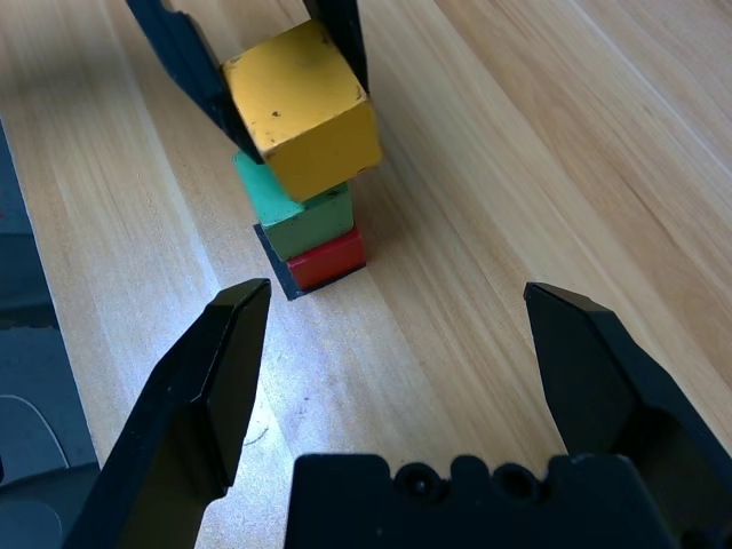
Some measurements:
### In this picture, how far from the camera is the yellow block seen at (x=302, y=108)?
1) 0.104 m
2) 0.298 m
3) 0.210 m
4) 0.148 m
4) 0.148 m

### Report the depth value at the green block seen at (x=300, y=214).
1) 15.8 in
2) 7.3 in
2) 7.3 in

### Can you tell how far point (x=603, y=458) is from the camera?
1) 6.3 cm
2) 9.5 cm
1) 6.3 cm

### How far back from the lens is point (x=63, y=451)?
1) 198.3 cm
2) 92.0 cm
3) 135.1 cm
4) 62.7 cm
2) 92.0 cm

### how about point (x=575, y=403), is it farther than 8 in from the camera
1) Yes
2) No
2) No

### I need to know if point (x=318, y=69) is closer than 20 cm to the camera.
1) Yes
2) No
1) Yes

